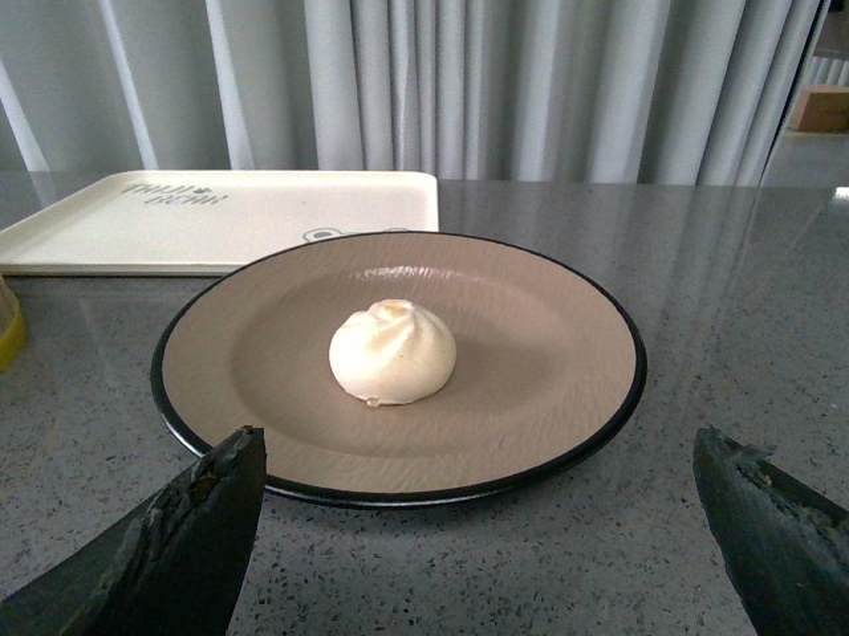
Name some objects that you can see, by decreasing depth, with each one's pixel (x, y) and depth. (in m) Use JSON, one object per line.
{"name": "gray curtain", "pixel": [673, 92], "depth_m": 0.610}
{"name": "cream plastic tray", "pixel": [191, 223], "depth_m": 0.510}
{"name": "yellow and brown object", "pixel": [12, 326], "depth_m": 0.317}
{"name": "brown plate", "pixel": [551, 367], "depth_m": 0.254}

